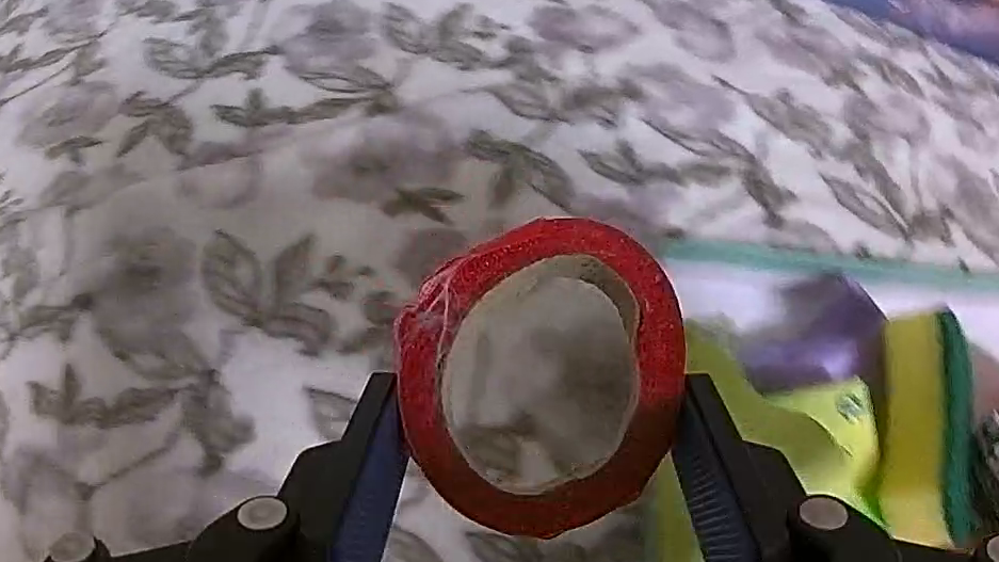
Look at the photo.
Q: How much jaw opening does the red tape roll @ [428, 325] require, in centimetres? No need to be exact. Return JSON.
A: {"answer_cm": 5}
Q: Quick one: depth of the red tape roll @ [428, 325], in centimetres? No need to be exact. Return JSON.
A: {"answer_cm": 11}
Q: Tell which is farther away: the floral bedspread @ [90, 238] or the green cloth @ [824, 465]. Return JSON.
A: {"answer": "floral bedspread"}
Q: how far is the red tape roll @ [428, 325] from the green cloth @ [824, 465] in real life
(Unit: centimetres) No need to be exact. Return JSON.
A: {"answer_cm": 15}
